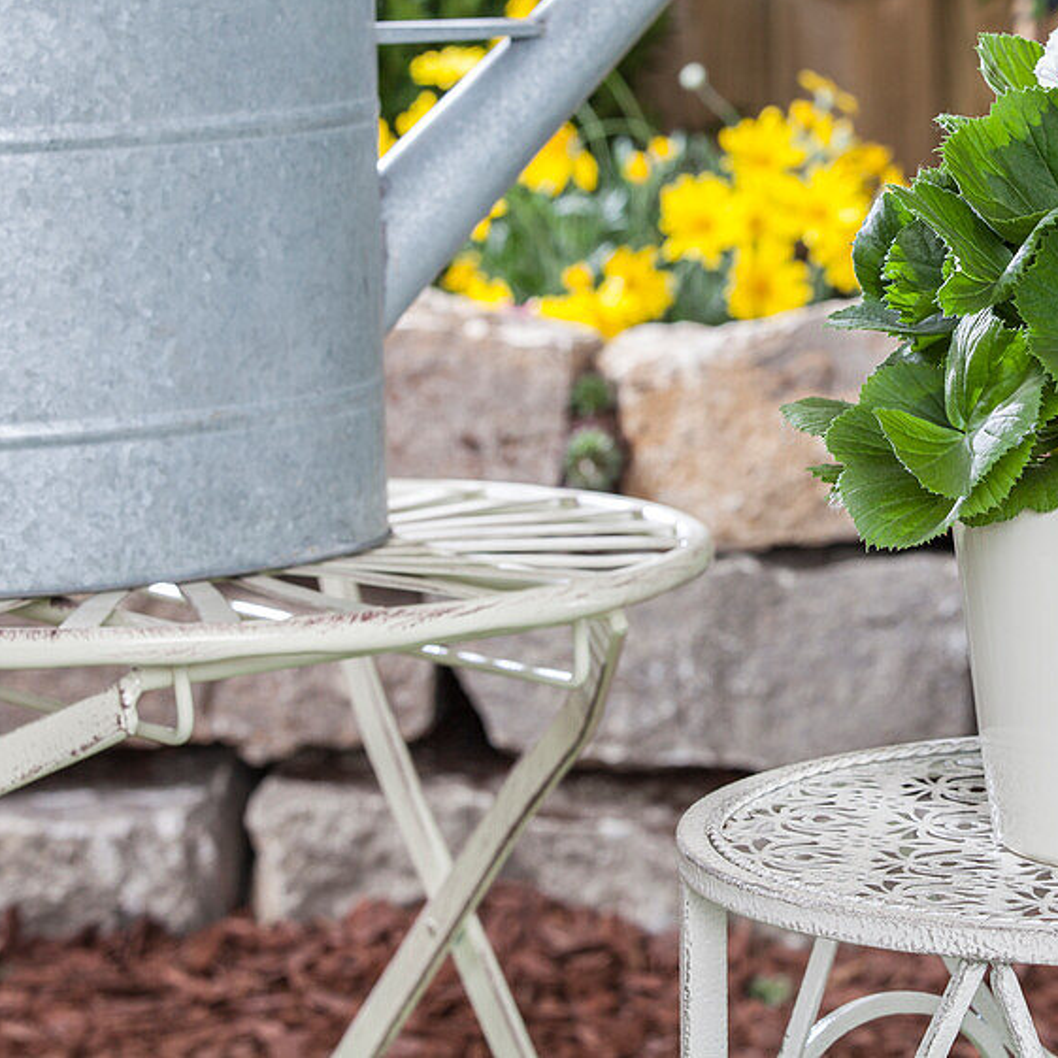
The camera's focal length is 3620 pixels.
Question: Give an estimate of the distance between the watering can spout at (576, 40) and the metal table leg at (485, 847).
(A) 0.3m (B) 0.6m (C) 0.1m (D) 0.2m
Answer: A

